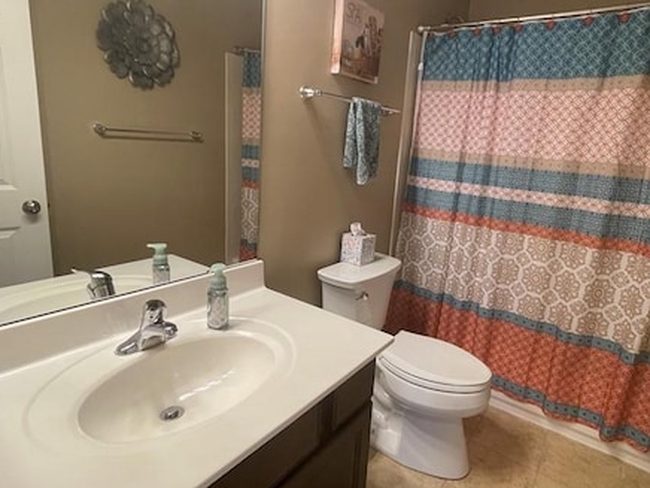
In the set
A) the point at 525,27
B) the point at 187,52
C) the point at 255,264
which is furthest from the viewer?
the point at 525,27

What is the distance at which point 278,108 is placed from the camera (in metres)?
1.29

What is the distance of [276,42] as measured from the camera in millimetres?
1229

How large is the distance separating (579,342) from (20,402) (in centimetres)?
189

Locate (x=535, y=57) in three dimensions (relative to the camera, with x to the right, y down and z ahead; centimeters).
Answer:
(92, -81, 157)

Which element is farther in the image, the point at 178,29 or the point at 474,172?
the point at 474,172

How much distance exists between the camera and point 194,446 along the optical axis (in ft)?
2.19

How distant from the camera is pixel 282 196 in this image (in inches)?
55.0

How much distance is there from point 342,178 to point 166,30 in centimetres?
83

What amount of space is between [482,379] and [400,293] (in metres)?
0.82

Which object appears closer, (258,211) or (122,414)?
(122,414)

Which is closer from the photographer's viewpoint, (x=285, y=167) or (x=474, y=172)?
(x=285, y=167)

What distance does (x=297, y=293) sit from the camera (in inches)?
61.6

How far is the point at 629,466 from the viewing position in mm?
1627

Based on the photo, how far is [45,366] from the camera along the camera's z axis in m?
0.89

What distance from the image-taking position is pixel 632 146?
1.41 meters

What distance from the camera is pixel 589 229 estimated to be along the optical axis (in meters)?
1.53

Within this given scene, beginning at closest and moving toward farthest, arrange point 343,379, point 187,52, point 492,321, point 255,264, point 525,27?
point 343,379, point 187,52, point 255,264, point 525,27, point 492,321

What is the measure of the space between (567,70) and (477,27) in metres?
0.46

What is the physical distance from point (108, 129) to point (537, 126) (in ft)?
5.26

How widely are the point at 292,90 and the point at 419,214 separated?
1002mm

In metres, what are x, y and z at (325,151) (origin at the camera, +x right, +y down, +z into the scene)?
(0.01, -0.36, 1.50)

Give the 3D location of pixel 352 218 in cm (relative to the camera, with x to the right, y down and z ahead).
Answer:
(14, -12, 176)
